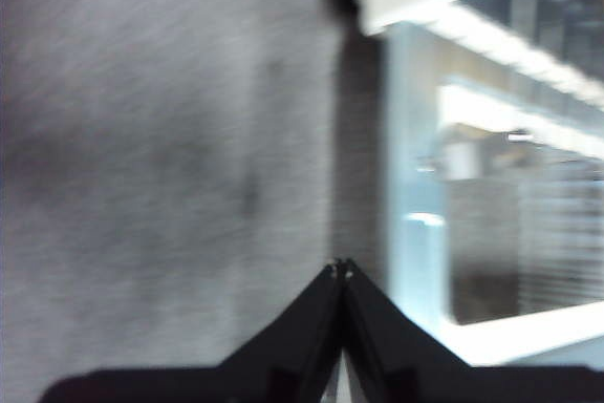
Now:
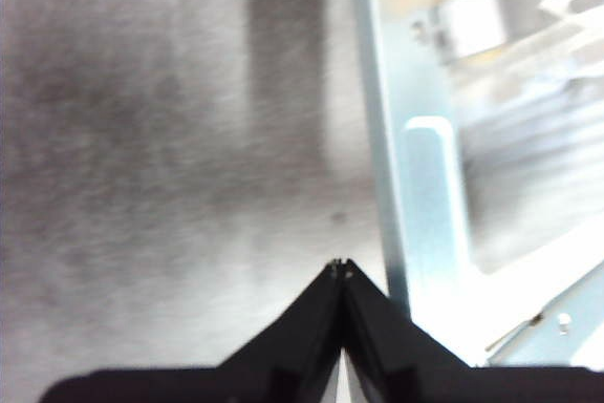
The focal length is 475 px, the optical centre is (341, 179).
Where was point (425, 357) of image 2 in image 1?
on the gripper
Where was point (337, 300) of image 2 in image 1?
on the gripper
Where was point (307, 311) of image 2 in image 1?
on the gripper
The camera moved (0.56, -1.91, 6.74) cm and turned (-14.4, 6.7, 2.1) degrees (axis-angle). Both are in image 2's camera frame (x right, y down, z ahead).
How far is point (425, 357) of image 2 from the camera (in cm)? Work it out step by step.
Match in image 1: it moves with the camera, so can't triangulate
Estimated depth ≈ 8.1 cm
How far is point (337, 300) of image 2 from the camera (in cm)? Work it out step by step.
Match in image 1: it moves with the camera, so can't triangulate
Estimated depth ≈ 10.7 cm
